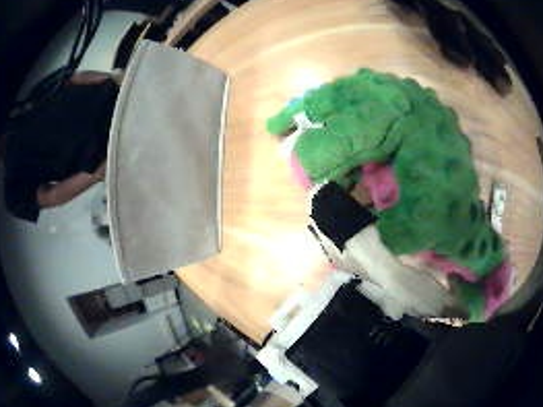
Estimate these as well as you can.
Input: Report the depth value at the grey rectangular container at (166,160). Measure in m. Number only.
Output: 0.170
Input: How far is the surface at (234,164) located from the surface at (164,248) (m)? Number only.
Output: 0.156
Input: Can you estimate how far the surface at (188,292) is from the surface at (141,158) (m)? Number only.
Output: 3.076
